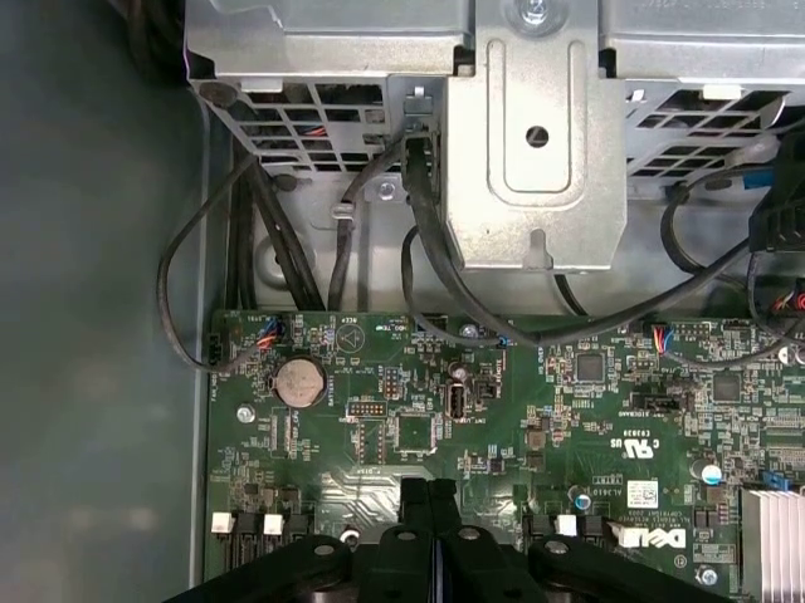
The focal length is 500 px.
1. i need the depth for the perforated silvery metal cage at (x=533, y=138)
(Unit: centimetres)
13 centimetres
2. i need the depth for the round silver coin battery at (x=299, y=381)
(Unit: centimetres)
21 centimetres
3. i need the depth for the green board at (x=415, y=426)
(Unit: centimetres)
21 centimetres
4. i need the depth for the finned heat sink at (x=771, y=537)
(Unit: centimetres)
20 centimetres
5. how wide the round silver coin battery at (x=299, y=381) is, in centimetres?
2 centimetres
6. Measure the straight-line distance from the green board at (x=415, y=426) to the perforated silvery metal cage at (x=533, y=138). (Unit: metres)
0.13 metres
